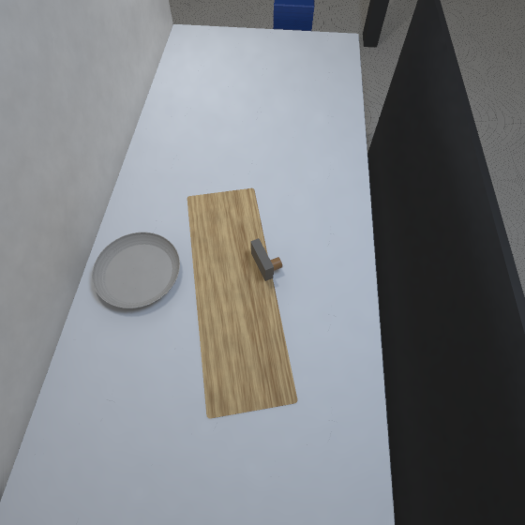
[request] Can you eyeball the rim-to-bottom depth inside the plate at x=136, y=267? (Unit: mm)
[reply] 25 millimetres
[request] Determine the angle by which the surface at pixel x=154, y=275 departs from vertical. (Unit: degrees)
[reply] 90 deg
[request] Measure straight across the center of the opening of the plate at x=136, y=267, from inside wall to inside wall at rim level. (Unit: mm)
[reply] 231 millimetres
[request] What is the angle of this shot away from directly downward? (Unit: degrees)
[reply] 30 deg
